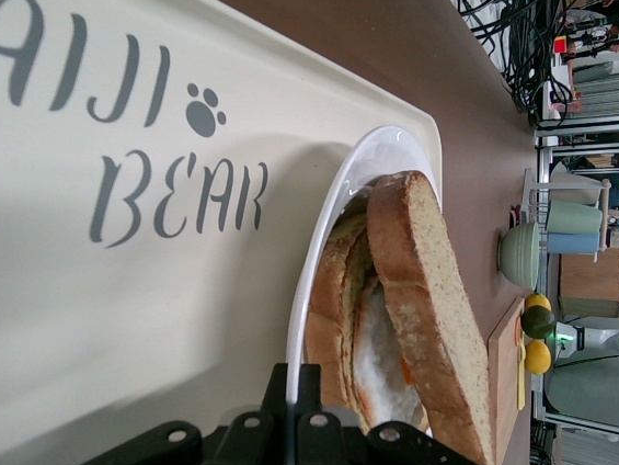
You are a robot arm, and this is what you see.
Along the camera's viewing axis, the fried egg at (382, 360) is 19.8 centimeters out.
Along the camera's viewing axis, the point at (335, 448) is 10.3 centimeters out.
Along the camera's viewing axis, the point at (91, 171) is 12.5 centimeters out.
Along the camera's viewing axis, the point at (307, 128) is 21.8 centimeters out.
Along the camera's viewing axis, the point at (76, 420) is 12.3 centimeters out.
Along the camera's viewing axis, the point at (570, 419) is 177.7 centimeters out.
